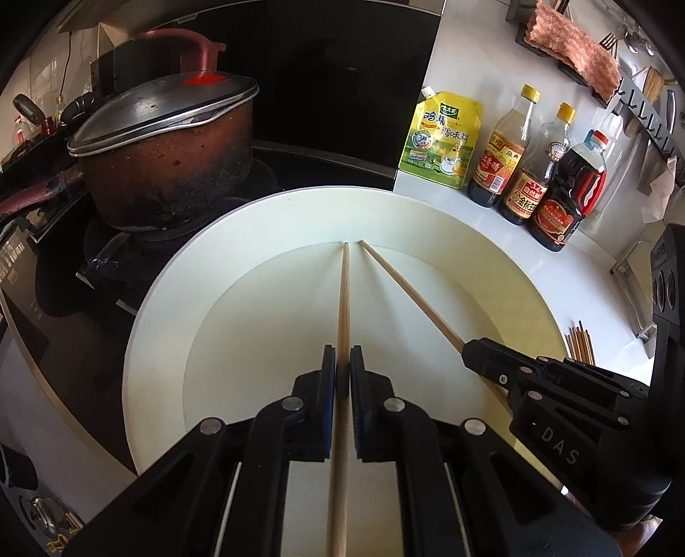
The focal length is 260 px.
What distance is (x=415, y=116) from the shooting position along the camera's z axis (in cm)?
37.1

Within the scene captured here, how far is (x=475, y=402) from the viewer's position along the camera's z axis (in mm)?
169

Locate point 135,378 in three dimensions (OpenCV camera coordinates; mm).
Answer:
(-102, 45, 94)

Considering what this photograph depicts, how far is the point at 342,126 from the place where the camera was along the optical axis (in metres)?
0.37

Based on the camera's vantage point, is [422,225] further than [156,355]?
Yes

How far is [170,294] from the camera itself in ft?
0.44

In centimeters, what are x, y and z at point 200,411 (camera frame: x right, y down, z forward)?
(-9.0, 7.9, 13.6)

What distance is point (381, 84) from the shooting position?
30.3 cm

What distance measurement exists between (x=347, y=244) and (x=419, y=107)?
0.32 metres

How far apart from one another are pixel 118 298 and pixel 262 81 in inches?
15.55

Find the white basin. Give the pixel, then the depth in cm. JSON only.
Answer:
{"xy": [171, 300], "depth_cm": 13.7}

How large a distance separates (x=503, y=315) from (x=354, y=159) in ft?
1.12

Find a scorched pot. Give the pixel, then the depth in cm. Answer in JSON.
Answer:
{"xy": [167, 159], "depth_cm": 13.7}

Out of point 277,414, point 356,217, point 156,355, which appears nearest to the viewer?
point 277,414

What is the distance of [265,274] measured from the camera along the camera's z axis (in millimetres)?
210

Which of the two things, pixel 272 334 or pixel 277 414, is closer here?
pixel 277 414

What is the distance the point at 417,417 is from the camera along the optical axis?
0.234ft

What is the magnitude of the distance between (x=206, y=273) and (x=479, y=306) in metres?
0.24

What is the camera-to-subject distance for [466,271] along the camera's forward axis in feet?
0.75
